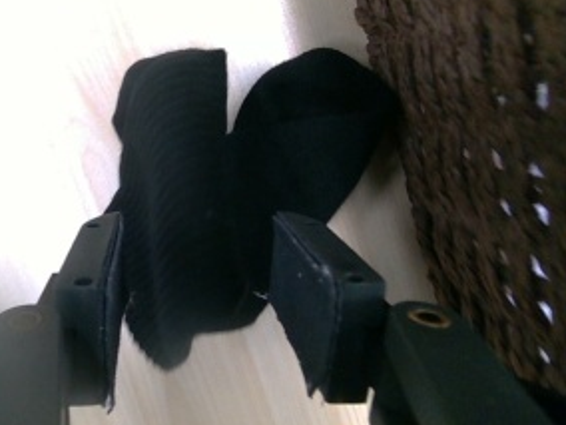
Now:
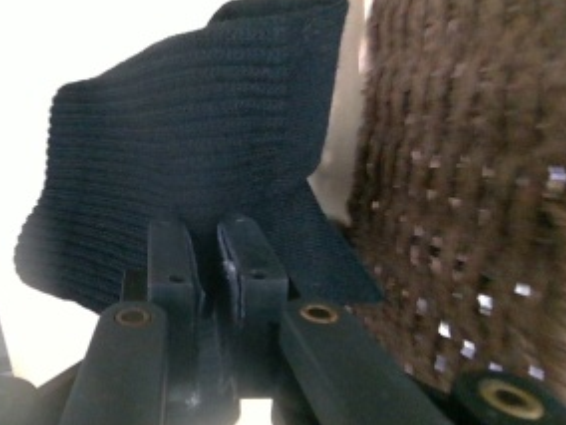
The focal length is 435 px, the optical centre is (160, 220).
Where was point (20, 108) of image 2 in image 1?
out of view
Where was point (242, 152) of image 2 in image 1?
moved
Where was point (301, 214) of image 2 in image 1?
moved
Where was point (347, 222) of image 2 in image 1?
[367, 47]
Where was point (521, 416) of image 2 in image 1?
on the gripper
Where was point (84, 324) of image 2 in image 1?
hidden
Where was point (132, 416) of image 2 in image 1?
on the gripper
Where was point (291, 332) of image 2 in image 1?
on the gripper
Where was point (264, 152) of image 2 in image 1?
moved
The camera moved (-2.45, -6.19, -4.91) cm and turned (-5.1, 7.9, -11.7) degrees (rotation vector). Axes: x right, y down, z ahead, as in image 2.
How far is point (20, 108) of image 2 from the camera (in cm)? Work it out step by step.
In image 1: out of view, so can't triangulate
Depth ≈ 20.7 cm
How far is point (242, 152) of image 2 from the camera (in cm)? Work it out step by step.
In image 1: it moved, so can't triangulate
Depth ≈ 12.6 cm
